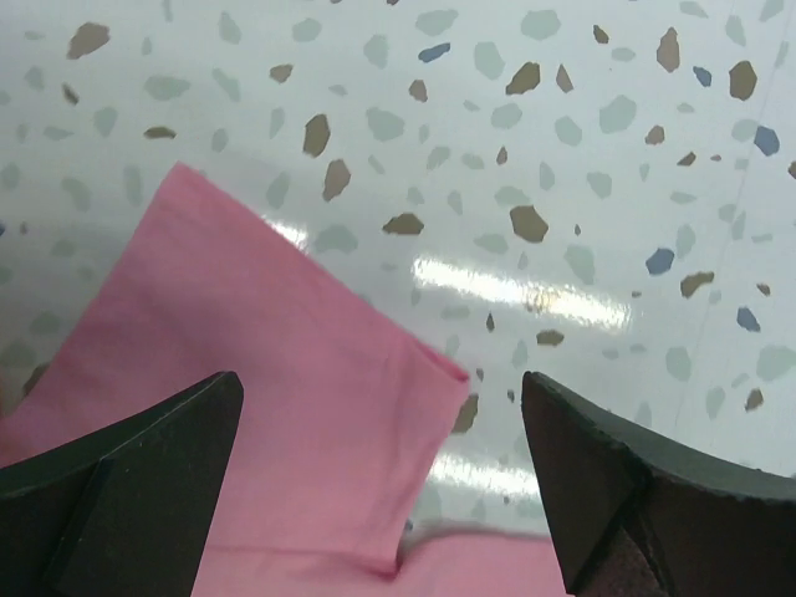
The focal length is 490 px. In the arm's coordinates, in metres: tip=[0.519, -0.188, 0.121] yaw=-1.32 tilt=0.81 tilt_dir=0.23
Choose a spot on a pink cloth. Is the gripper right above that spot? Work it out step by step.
Pink cloth: pixel (352, 403)
Where the gripper would land: (382, 346)
Gap right in the picture ≈ -0.015 m
Gap up in the picture ≈ -0.029 m
Picture right, in the arm's axes = (cos(yaw), sin(yaw)) = (cos(-1.32), sin(-1.32)) = (0.248, -0.969)
Picture up, in the arm's axes = (-sin(yaw), cos(yaw)) = (0.969, 0.248)
Move = gap right × picture right + gap up × picture up = -0.015 × (0.248, -0.969) + (-0.029) × (0.969, 0.248) = (-0.032, 0.007) m
New position = tip + move = (0.519, -0.188) + (-0.032, 0.007) = (0.487, -0.181) m
Distance to move = √((-0.032)² + 0.007²) = 0.033 m
Lined up (within 0.02 m)? 0.033 ≥ 0.02, so no
